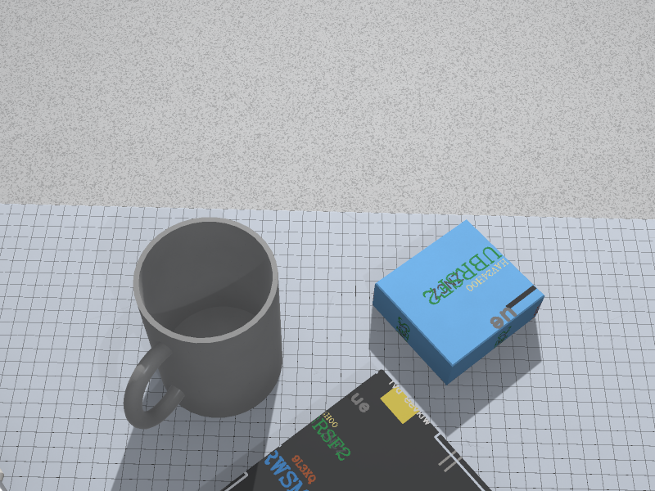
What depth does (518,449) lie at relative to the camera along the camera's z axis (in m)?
0.57

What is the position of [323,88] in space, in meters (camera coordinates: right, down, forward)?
(-0.007, -0.305, 1.840)

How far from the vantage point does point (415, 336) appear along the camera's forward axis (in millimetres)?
587

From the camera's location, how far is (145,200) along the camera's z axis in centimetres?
169.6

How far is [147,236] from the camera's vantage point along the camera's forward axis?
643mm

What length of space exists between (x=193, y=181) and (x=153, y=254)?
121.5 centimetres

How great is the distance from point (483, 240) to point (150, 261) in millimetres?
218

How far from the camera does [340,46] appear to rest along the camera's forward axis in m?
1.90

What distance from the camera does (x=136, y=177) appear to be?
67.83 inches

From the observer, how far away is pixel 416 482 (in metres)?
0.53

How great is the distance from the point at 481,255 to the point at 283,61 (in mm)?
1335

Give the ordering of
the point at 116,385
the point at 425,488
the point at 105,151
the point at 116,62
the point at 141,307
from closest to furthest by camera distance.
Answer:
1. the point at 141,307
2. the point at 425,488
3. the point at 116,385
4. the point at 105,151
5. the point at 116,62

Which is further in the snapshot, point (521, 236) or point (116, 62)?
point (116, 62)

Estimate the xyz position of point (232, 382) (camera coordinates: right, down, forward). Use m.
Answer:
(-0.054, 0.078, 0.535)

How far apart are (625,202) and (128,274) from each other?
1.28 metres

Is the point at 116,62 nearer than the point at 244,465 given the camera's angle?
No

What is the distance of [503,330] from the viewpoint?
23.03 inches
